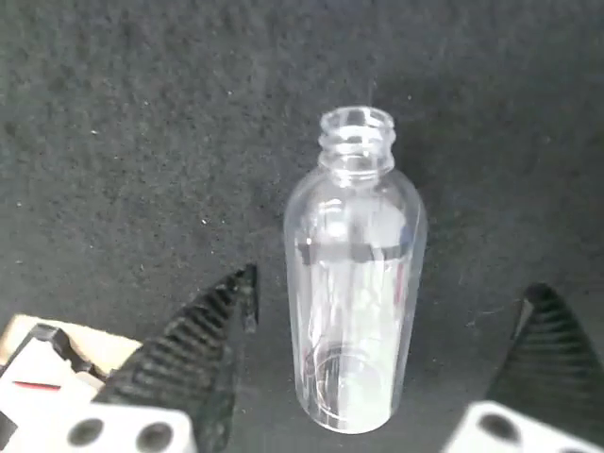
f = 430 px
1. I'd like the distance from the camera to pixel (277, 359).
~0.199 meters.
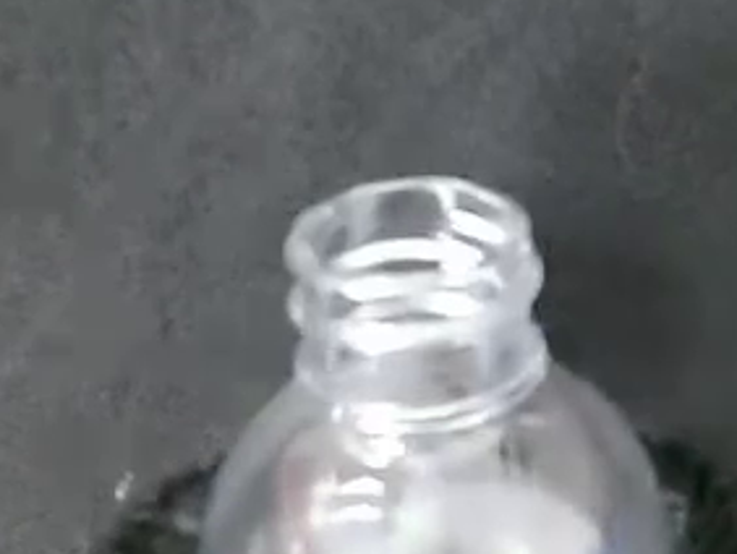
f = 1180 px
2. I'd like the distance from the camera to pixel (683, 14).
~0.104 meters.
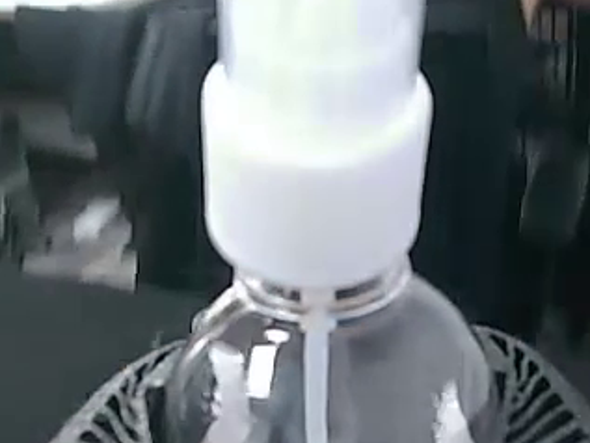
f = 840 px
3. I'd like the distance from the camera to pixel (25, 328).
~0.568 meters.
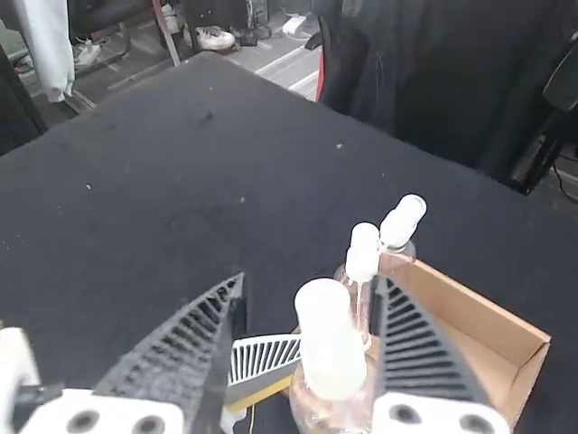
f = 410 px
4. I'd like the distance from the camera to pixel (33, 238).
~0.452 meters.
